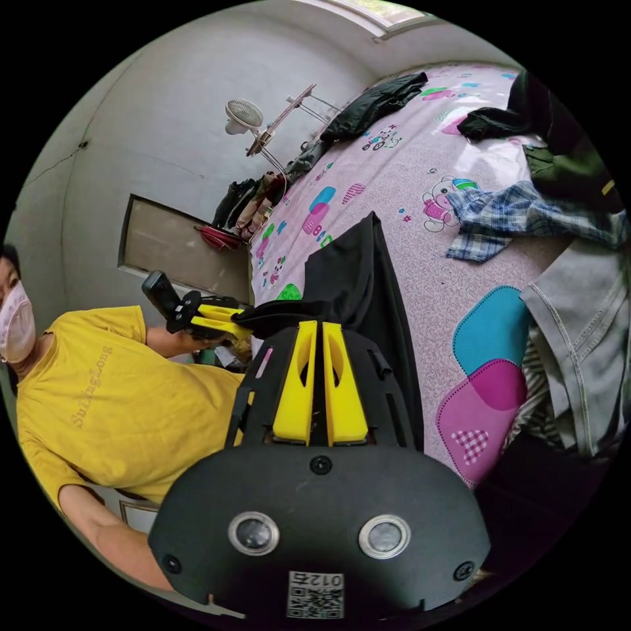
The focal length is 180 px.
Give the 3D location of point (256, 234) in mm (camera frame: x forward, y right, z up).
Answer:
(1239, -450, 653)

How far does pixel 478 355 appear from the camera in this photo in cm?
17.4

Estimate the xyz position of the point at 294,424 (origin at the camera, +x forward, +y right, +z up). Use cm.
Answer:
(6.0, -0.8, -3.7)

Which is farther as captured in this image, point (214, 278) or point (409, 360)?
point (214, 278)

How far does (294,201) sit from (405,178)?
71.5 cm

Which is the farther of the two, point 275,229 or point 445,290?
point 275,229

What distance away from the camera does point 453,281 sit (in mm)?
220

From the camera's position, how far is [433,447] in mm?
177

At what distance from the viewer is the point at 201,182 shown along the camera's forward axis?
1.278 m

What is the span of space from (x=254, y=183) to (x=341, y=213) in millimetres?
1189

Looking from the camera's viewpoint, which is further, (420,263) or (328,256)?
(328,256)

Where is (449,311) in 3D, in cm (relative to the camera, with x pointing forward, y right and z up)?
(21.7, 18.6, 1.6)

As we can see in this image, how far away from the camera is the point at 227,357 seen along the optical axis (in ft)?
8.409

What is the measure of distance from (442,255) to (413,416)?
243mm

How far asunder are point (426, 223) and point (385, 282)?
0.146m

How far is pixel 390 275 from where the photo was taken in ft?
0.951

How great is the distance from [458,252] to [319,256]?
0.318 m

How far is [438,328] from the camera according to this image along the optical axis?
0.736 ft

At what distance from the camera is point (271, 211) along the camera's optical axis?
115.5 cm

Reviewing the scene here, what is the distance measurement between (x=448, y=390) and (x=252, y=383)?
23.7 cm

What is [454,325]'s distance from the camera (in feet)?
0.681

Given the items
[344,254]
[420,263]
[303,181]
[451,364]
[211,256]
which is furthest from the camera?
[211,256]

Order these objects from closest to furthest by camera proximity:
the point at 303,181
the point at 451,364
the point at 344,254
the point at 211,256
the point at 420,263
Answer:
the point at 451,364 → the point at 420,263 → the point at 344,254 → the point at 303,181 → the point at 211,256
